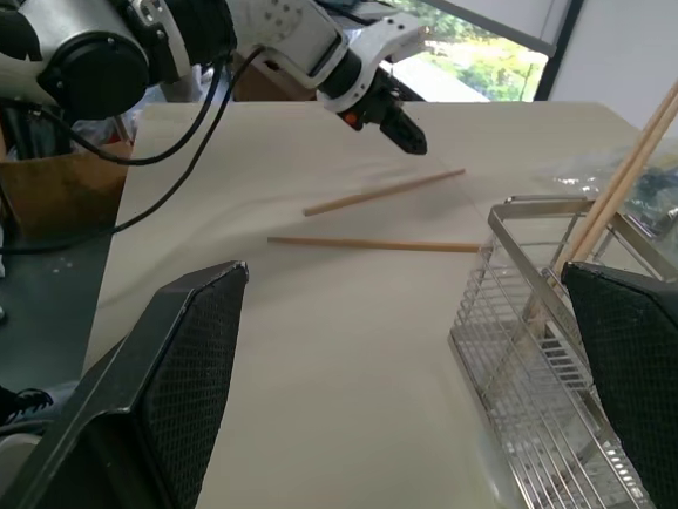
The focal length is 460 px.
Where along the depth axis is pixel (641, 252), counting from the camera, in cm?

28.9 centimeters

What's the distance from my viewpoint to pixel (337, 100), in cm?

42.9 centimeters

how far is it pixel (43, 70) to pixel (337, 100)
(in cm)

24.0 centimeters

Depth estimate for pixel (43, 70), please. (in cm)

26.5 centimeters

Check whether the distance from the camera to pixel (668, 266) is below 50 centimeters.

yep

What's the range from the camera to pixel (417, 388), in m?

0.343 meters

